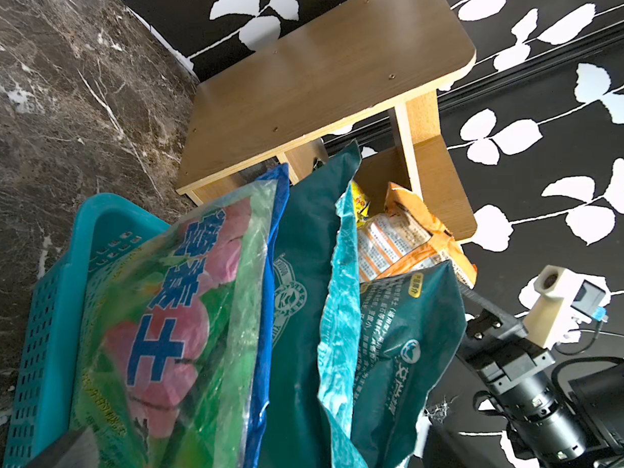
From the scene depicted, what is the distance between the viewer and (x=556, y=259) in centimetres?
83.4

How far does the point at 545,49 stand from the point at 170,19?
0.817 m

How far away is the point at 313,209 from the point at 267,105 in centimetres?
34.8

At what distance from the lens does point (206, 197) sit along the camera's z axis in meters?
0.520

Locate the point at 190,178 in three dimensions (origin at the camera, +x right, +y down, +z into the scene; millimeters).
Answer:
(-176, -73, 468)

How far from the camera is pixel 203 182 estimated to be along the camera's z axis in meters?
0.460

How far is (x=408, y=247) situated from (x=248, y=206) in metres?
0.291

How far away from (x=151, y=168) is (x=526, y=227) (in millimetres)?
821

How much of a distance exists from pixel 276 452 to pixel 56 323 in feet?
0.434

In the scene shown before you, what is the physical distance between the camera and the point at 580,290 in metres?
0.370

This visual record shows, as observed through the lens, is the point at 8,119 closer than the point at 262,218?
No

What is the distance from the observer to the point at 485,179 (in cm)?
90.9

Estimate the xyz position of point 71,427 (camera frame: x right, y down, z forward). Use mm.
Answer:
(-120, 91, 150)

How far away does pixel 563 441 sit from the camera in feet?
1.181

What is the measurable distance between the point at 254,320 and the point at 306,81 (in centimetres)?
43.4

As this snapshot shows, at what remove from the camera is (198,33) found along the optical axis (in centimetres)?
59.9

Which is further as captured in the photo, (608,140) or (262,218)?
(608,140)

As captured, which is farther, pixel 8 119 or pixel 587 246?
pixel 587 246

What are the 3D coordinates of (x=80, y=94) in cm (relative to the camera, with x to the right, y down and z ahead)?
(-26.2, -14.7, 35.6)

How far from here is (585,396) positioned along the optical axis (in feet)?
1.185

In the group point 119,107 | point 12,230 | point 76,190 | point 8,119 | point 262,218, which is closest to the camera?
point 262,218

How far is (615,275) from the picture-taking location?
797 mm

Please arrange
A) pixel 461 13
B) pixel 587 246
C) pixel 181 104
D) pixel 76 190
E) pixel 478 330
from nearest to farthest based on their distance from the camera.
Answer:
pixel 76 190 → pixel 478 330 → pixel 181 104 → pixel 461 13 → pixel 587 246
